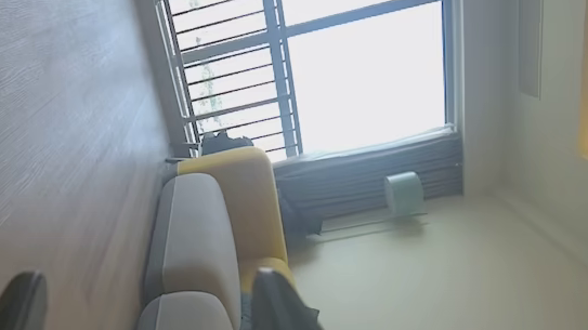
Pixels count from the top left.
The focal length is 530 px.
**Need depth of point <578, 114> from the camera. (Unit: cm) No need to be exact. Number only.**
308

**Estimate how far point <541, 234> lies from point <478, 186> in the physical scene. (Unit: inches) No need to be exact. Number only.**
21

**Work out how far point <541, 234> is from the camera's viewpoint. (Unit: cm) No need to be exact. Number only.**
331

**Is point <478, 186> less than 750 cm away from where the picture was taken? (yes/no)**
yes

